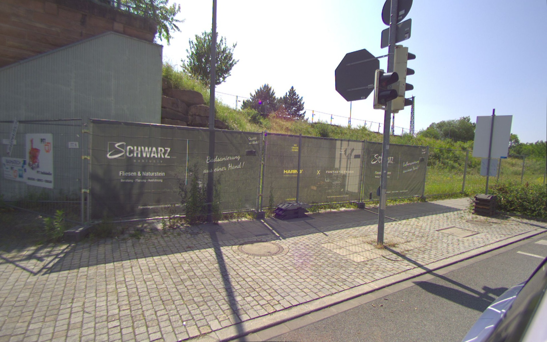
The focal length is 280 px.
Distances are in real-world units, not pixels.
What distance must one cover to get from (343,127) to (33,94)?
33.2m

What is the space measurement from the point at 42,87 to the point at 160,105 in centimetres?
339

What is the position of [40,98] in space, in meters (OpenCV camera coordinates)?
(-5.98, -1.74, 7.35)

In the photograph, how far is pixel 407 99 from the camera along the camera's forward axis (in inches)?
203

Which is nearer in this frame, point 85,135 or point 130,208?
point 85,135

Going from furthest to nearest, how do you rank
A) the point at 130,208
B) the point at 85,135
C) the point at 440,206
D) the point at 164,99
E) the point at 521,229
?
the point at 164,99 → the point at 440,206 → the point at 521,229 → the point at 130,208 → the point at 85,135

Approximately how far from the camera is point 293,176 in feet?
23.6

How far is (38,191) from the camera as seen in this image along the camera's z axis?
290 inches

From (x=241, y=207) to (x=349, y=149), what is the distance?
3.65 metres

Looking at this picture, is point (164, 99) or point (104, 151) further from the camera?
point (164, 99)

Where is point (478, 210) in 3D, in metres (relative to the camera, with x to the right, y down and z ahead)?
(6.13, 1.20, 8.31)

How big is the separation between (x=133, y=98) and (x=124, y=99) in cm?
24

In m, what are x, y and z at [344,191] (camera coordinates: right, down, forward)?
(2.15, 0.66, 8.17)

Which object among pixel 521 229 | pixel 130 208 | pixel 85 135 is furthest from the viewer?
pixel 521 229

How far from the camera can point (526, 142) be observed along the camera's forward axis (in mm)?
77250

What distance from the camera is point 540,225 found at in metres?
6.91

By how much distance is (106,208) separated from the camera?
16.6 ft

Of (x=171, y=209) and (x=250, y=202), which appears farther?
(x=250, y=202)

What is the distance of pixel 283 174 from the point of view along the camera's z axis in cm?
704

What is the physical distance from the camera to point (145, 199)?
5417 millimetres

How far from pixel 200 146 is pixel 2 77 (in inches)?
215

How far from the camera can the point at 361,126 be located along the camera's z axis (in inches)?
1573

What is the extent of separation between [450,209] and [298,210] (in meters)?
5.12
